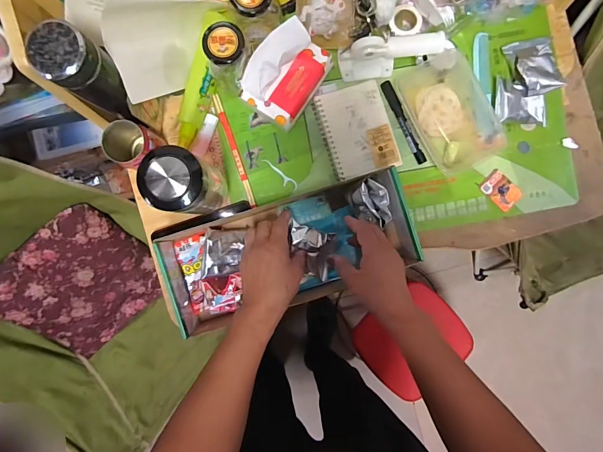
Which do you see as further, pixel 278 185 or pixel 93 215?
pixel 93 215

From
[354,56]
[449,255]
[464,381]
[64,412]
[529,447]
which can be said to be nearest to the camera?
[529,447]

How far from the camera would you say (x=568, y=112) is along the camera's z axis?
59.9 cm

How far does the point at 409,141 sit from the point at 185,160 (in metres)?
0.35

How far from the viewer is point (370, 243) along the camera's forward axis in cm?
46.9

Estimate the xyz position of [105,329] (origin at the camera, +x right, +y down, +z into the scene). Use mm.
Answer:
(-567, 299, 1069)

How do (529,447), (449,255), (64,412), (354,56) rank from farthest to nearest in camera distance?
(449,255), (64,412), (354,56), (529,447)

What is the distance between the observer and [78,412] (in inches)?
41.46

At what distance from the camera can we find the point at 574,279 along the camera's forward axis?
3.388 ft

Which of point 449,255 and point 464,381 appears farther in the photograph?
point 449,255

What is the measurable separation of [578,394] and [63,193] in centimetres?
179.9

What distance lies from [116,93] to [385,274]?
0.41 meters

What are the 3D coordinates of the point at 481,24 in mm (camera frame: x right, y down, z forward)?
(287, -322, 590)

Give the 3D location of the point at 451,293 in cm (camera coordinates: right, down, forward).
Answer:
(55.4, 24.8, 136.2)

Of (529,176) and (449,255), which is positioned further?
(449,255)

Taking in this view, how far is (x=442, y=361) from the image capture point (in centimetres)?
41.0

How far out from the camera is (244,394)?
0.39 m

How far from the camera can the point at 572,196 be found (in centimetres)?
59.5

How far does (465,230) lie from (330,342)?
0.85 metres

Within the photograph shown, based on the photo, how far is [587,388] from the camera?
1.39 meters

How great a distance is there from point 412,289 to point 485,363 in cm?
56.2

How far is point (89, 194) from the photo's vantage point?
0.83 metres

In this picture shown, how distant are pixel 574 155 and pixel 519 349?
1.01 metres
